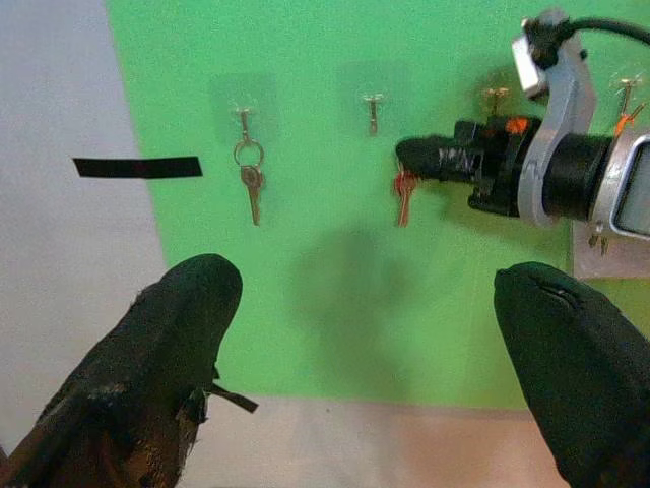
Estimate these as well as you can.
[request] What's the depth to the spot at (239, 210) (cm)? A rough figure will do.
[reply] about 35 cm
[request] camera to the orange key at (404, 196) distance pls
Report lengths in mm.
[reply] about 330 mm
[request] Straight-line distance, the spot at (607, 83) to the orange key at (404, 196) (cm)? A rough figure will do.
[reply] about 16 cm
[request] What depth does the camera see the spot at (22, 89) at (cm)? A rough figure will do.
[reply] about 32 cm
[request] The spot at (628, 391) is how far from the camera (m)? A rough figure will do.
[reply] about 0.06 m
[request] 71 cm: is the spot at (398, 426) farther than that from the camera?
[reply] no
